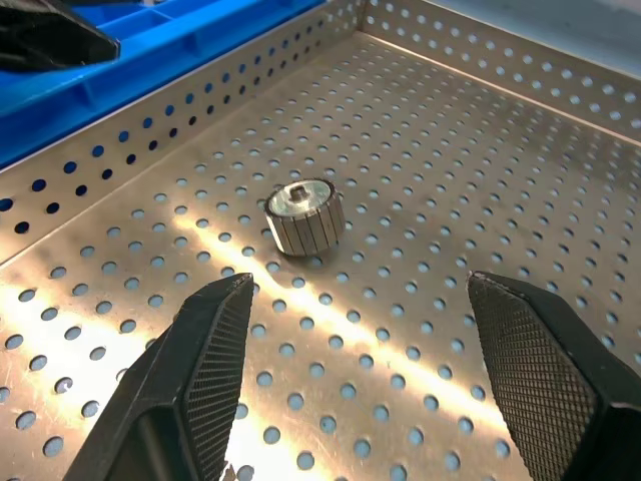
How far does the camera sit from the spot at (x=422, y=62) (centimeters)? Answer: 35.0
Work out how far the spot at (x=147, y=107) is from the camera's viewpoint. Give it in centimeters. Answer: 21.5
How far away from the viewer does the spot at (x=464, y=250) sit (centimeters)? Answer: 22.2
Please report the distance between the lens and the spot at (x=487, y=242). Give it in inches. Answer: 8.9
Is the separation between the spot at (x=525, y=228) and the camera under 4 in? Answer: no
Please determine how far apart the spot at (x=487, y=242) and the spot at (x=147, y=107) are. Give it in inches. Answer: 8.1
